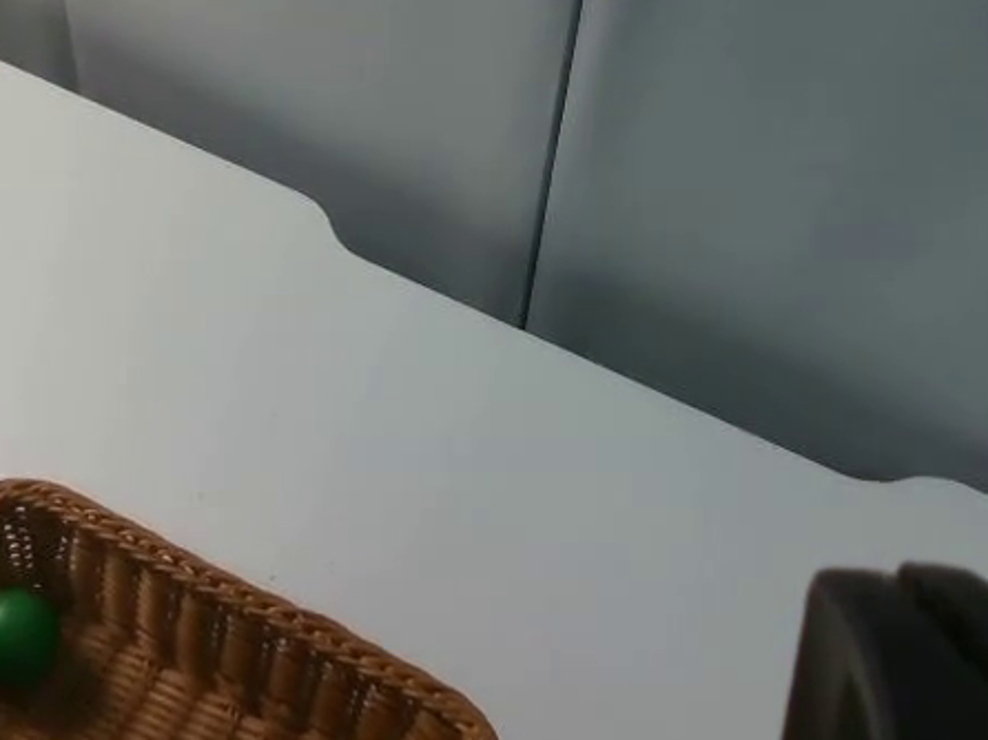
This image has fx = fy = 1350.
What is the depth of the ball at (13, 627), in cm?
65.4
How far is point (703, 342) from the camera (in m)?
0.864
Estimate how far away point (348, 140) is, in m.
0.928
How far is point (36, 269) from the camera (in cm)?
85.8
